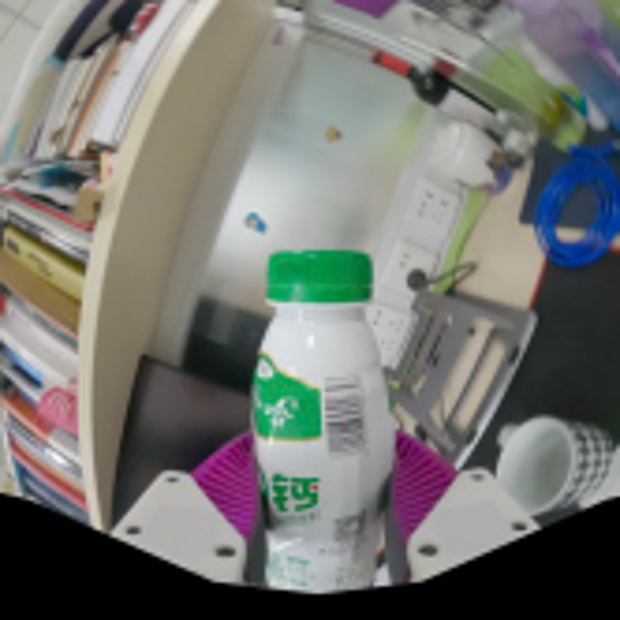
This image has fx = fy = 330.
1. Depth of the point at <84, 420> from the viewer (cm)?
approx. 33 cm
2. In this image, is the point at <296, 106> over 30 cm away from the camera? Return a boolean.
true
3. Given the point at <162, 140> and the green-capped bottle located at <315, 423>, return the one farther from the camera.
the point at <162, 140>
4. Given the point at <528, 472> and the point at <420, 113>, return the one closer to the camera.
the point at <528, 472>
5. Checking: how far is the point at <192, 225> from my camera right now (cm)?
approx. 52 cm
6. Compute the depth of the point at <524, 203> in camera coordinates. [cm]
approx. 39 cm
